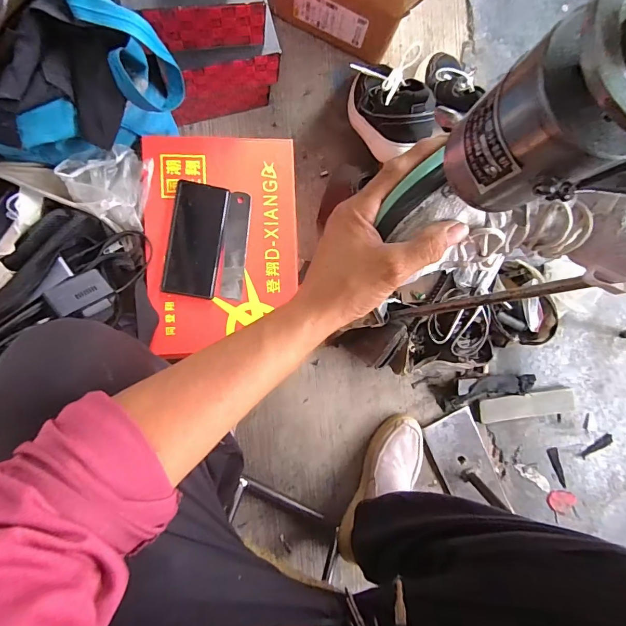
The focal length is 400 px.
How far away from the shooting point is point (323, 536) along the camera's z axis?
0.73 meters

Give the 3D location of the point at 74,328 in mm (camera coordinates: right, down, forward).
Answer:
(-194, 12, 322)

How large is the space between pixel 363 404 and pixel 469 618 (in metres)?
0.38

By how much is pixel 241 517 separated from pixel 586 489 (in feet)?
2.24

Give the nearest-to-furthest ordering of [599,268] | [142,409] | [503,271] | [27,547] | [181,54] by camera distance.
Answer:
[27,547]
[142,409]
[599,268]
[181,54]
[503,271]

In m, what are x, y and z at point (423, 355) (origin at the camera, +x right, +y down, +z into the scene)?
(0.202, 0.078, 0.728)

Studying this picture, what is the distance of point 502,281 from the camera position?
72.5 cm

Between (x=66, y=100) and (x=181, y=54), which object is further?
(x=181, y=54)

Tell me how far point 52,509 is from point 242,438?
0.52 m

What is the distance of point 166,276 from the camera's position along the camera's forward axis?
1.894ft

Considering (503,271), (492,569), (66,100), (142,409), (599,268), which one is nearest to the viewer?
(142,409)

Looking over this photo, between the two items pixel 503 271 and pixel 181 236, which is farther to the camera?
pixel 503 271

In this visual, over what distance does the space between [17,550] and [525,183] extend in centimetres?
29.8

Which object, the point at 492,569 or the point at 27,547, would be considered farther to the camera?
the point at 492,569

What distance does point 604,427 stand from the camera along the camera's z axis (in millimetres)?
815

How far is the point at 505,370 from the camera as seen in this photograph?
81.9 centimetres

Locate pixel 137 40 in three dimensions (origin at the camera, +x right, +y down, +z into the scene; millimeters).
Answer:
(-203, -315, 459)

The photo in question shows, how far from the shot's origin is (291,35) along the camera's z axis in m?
0.72

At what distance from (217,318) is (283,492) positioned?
352 mm

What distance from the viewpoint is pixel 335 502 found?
29.05 inches

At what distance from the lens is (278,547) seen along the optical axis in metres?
0.71

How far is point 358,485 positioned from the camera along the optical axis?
0.74 meters

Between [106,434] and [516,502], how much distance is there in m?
0.81
